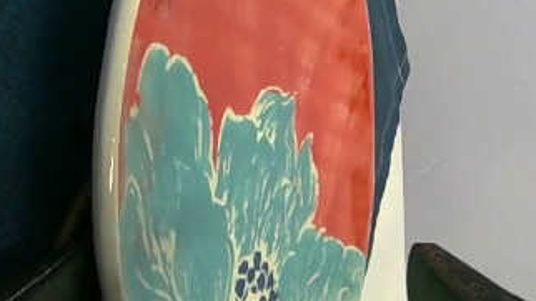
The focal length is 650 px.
Quick check: fingertips to the plate at column 240, row 153, along the approach axis, how far? Tell me briefly.
Answer: About 6.5 centimetres.
